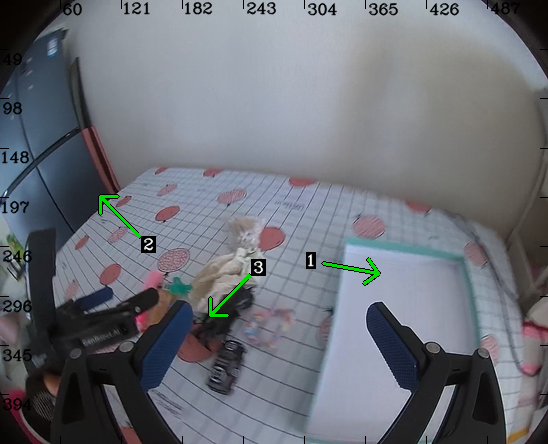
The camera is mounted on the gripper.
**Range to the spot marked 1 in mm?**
Roughly 298 mm from the viewpoint.

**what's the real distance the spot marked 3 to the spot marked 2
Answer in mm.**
About 1632 mm apart.

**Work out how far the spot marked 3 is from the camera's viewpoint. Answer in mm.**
Depth: 264 mm.

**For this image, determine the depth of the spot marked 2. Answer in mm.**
The depth is 1175 mm.

